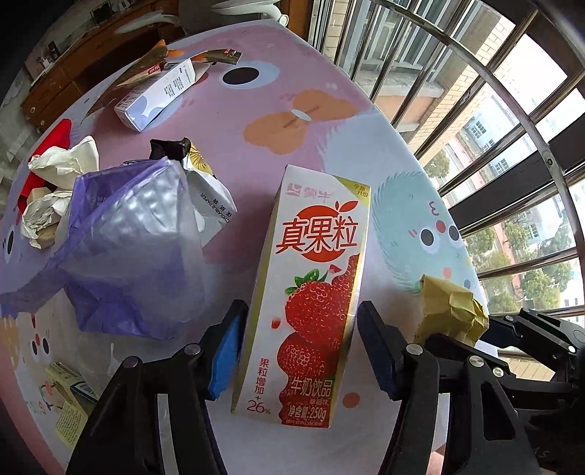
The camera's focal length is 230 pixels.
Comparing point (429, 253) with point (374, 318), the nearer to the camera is point (374, 318).
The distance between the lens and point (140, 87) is 15.1 cm.
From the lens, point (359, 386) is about 14.2 cm away.
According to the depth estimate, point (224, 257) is 16.0 cm from the camera.
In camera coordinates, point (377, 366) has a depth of 8.8 cm.
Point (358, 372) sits 14.4 cm from the camera.
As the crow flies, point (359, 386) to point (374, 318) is 7.8 cm.
